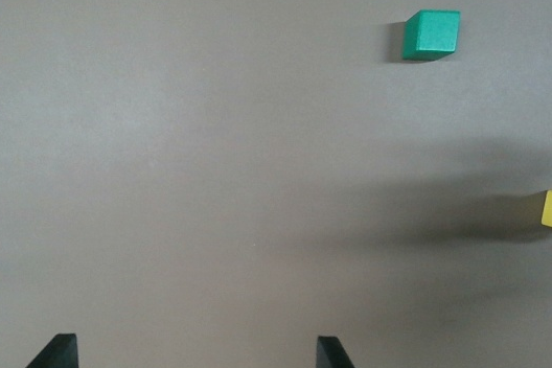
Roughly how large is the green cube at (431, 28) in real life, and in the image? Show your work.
Real size ≈ 6.1 cm
Opposite edges: (431, 9), (431, 60)
Apparent size = 60 − 9 = 51 px
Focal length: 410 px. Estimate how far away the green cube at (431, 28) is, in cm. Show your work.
Depth = focal length × real size ÷ apparent size = 410 × 6.1 ÷ 51 = 49.0 cm
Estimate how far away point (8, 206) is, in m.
0.618
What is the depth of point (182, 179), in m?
0.595
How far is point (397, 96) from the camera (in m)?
0.560
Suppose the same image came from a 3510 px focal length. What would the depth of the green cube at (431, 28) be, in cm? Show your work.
Depth = focal length × real size ÷ apparent size = 3510 × 6.1 ÷ 51 = 419.8 cm
